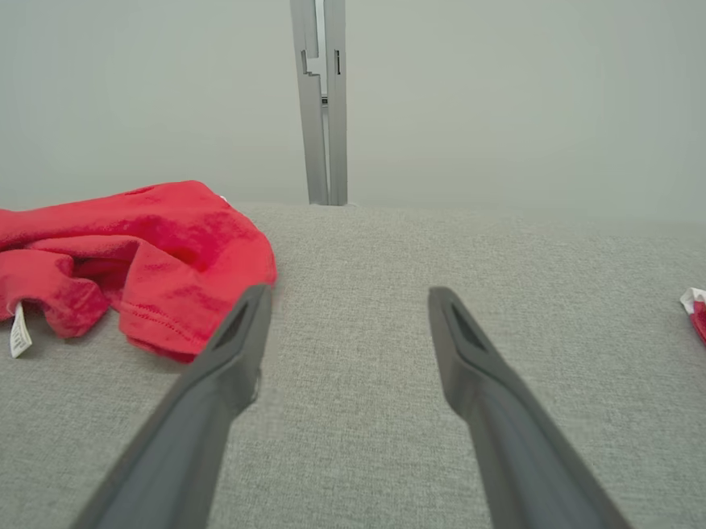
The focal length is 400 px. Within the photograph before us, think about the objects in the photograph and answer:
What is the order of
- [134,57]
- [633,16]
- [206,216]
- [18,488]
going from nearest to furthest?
[18,488] → [206,216] → [633,16] → [134,57]

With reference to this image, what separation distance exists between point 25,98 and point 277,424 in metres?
0.863

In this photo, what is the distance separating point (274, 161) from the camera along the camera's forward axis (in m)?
0.734

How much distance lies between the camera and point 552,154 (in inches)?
26.79

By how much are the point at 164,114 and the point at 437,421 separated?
72.0cm

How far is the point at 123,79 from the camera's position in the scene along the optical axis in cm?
67.4

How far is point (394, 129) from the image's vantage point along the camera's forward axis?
68.5cm

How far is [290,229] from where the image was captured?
38.9 centimetres

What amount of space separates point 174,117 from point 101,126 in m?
0.154

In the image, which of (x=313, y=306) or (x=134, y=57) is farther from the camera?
(x=134, y=57)

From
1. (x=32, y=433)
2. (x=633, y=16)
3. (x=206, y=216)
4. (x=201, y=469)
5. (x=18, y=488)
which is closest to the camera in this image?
(x=201, y=469)

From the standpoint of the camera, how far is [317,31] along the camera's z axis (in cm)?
61.4

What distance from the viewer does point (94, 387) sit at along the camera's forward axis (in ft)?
0.745

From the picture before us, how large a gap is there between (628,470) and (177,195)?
38.1cm

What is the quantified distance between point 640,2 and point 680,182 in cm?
30.5

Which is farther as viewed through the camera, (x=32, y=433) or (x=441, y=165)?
(x=441, y=165)

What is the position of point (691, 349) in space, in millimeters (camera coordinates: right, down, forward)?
(215, 54, 255)

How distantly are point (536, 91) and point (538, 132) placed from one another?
0.217 feet

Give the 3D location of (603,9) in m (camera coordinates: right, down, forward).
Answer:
(0.356, -0.364, 0.564)

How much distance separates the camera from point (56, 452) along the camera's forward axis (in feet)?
0.640

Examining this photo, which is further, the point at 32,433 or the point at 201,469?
the point at 32,433

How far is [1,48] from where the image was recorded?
2.158ft

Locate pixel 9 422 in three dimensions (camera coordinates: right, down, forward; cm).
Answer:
(-19.3, 8.9, 20.8)
